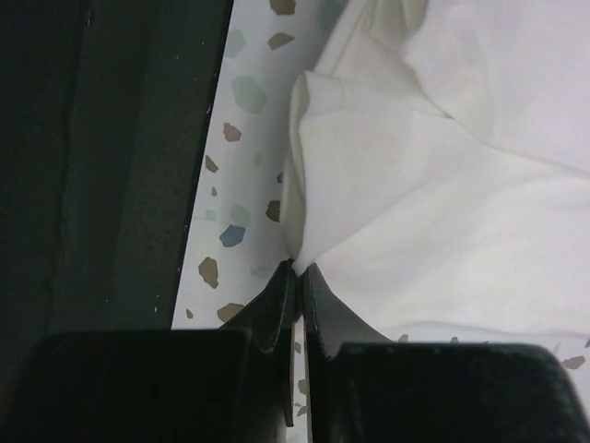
Prompt: Camera distance of point column 121, row 313?
Response: about 207mm

Prompt: Tell me how far into the scene point column 35, row 214 sits, measured from the camera.
Response: about 185mm

Prompt: distance from camera to point column 16, row 197?
Response: about 181mm

Prompt: Camera distance of point column 393, row 192?
Response: about 210mm

Prompt: Determine the distance from point column 269, row 210 to point column 407, row 84.
Response: about 104mm

